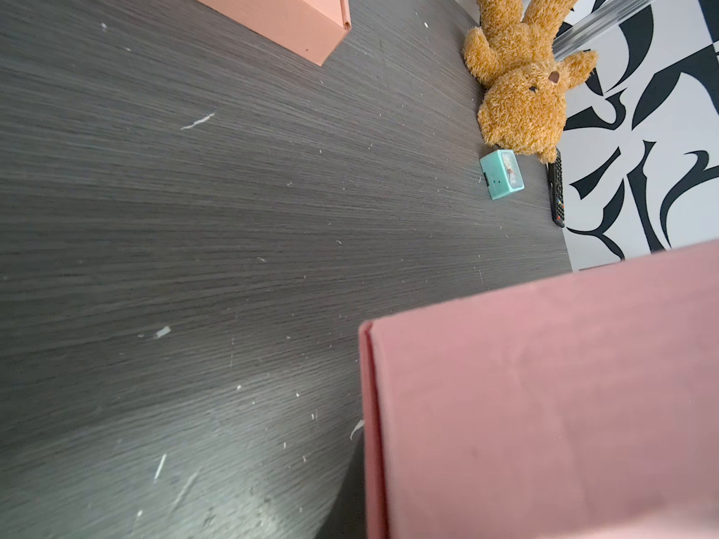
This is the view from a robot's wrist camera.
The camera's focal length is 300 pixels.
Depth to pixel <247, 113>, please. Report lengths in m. 0.214 meters
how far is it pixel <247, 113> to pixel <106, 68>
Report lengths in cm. 7.0 centimeters
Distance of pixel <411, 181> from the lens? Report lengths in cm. 31.1 centimeters
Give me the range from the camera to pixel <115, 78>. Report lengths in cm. 17.3 centimeters
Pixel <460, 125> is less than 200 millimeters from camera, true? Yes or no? No
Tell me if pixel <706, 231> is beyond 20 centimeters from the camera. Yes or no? Yes
